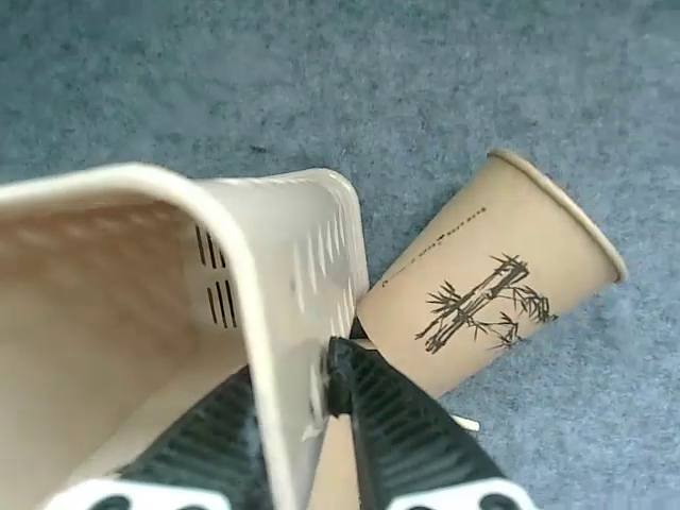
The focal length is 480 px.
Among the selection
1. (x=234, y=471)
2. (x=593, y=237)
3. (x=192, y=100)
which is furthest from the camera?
(x=192, y=100)

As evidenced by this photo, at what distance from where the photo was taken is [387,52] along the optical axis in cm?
23.4

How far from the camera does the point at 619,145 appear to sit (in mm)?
230

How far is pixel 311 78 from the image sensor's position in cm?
23.7

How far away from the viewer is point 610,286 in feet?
0.772

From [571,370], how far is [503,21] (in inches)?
6.82

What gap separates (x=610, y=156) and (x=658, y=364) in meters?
0.105

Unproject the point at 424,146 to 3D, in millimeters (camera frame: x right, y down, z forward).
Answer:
(36, -54, 236)

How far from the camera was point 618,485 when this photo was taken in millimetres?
242

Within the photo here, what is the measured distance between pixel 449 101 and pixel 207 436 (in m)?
0.196

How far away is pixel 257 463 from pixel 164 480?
1.5 cm

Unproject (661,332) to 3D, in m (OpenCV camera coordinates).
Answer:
(0.151, 0.037, 0.235)

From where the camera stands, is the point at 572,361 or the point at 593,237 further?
the point at 572,361

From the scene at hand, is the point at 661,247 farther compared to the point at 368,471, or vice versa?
the point at 661,247

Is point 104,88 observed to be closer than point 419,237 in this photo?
No

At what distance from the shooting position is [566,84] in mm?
230

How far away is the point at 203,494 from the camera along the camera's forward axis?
0.073 metres

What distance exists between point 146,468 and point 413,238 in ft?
0.586

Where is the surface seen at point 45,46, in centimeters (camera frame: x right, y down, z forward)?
(-15.7, -10.7, 24.5)

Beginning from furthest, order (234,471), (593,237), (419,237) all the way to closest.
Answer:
(419,237)
(593,237)
(234,471)

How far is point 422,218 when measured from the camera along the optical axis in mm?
239

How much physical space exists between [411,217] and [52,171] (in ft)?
0.615

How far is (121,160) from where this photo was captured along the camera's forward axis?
0.811 ft
